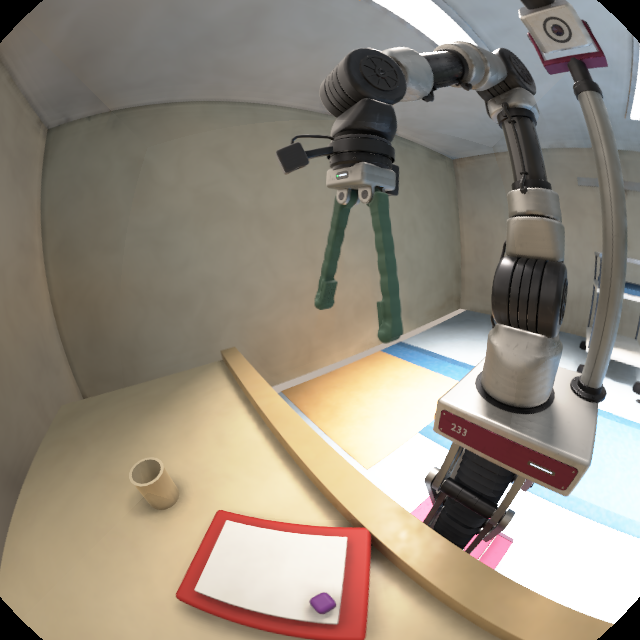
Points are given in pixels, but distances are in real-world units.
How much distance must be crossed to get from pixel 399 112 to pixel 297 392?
3.370m

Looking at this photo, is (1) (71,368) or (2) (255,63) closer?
(2) (255,63)

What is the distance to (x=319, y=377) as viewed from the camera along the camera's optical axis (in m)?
2.714

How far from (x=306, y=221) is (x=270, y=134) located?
100.2cm

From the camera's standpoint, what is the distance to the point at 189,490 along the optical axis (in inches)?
18.29

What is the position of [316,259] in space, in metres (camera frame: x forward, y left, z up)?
(2.613, 0.037, 0.632)

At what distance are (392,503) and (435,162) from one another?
468.3 cm

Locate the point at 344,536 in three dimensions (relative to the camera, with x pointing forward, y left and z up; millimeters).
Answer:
(322, -42, -368)

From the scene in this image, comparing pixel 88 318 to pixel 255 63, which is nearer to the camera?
pixel 255 63

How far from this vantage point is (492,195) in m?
3.366

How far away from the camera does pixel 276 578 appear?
0.780 ft

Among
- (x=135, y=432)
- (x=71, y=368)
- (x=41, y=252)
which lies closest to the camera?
(x=135, y=432)

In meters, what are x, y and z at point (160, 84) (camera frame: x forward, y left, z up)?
(1.115, 1.276, 1.884)

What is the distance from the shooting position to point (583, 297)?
2.424 meters

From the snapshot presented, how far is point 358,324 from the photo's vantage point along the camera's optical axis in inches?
122.63

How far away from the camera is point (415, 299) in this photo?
3.674m

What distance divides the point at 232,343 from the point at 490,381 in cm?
223.5

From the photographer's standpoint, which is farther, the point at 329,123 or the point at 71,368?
the point at 329,123

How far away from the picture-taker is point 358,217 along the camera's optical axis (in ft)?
9.190

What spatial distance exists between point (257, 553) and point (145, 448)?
536 mm

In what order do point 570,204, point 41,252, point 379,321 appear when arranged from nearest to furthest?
point 379,321 → point 41,252 → point 570,204

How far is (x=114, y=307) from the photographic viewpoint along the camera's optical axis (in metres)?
1.633

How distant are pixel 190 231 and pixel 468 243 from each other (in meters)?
4.517
